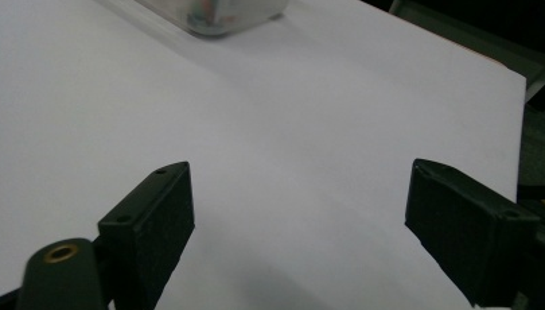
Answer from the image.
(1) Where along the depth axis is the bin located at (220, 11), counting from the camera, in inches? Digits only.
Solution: 9.4
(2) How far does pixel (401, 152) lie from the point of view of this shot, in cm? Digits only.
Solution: 20.8
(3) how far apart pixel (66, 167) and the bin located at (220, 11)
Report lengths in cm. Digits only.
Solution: 16.5
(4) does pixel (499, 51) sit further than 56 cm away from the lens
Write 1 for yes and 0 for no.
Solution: 1
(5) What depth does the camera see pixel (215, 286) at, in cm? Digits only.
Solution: 12.3
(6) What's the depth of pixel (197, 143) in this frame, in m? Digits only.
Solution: 0.175
